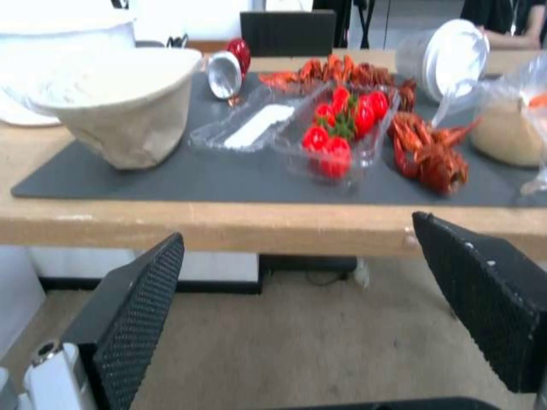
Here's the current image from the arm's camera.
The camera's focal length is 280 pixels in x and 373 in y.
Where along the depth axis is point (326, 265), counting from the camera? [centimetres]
It's roughly 127.8 centimetres from the lens.
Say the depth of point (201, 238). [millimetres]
I'd estimate 238 millimetres.
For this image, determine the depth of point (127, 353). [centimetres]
Estimated at 8.2 centimetres.
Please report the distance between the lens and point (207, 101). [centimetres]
The camera is 44.3 centimetres from point (207, 101).
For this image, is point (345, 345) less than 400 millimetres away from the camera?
No
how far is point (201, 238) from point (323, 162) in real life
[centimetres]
The distance is about 12.0 centimetres.
